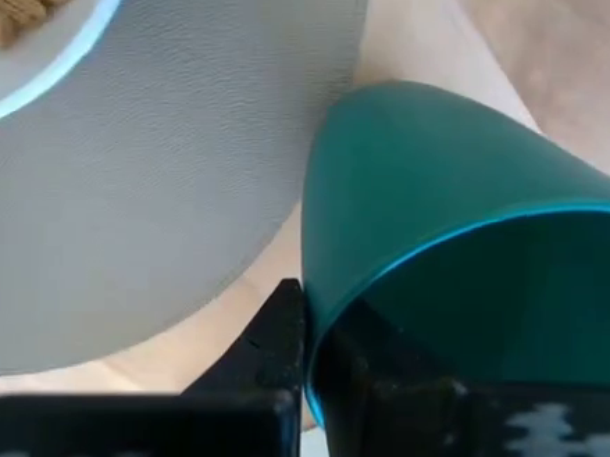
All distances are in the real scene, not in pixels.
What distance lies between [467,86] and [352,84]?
4.6 centimetres

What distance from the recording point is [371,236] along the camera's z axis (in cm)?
8.5

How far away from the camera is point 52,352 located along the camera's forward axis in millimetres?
226

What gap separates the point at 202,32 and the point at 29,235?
0.119 meters

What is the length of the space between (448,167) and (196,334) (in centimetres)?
17.4

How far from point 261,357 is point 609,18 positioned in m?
0.187

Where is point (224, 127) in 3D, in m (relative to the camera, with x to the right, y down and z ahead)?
(-0.032, -0.040, 0.178)

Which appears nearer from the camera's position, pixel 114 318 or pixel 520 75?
pixel 520 75

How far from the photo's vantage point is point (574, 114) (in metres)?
0.192

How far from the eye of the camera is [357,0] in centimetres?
16.0

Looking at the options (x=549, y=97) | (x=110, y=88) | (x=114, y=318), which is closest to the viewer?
(x=110, y=88)

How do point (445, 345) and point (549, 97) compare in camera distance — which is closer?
point (445, 345)

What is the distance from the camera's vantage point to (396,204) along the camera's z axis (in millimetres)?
89

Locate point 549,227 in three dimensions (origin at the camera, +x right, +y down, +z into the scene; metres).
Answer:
(0.070, 0.000, 0.137)

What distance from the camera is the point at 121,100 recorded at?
168 mm

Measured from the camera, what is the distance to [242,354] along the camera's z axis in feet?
0.219

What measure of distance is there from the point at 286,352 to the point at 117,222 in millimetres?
150

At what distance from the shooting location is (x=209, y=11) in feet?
0.515

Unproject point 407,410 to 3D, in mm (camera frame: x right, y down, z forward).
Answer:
(12, 21, 53)

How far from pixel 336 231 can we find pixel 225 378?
0.147 feet

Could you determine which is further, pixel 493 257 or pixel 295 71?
pixel 295 71

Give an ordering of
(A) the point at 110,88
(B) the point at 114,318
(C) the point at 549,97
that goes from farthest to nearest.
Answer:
(B) the point at 114,318 → (C) the point at 549,97 → (A) the point at 110,88

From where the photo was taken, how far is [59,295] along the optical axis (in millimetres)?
209
